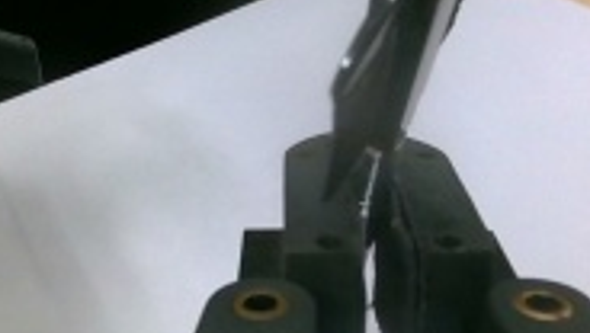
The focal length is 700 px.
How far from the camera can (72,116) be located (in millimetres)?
544

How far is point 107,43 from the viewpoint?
0.971 m

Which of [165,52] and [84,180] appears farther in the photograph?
[165,52]

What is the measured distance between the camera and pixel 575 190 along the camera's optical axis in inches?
14.49

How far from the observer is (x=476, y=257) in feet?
0.241

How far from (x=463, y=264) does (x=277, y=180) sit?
35.5 cm

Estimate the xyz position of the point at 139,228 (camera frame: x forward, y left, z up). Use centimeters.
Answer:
(41.9, 9.3, -3.7)

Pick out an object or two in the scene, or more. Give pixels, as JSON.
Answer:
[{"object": "utensil", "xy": [412, 30]}]

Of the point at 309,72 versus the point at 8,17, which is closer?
the point at 309,72

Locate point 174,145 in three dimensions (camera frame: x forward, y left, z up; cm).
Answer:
(48.3, 8.3, 1.5)

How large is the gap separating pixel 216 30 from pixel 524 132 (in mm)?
304

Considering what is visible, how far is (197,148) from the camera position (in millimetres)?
472

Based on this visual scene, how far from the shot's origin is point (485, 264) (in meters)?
0.074

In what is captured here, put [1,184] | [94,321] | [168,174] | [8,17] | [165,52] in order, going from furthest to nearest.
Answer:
[8,17] → [165,52] → [1,184] → [168,174] → [94,321]

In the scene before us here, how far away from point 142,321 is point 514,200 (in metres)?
0.205

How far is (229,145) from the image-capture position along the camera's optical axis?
469 mm

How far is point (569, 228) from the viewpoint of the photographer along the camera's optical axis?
0.348 meters

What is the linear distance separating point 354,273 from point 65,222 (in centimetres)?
39.3
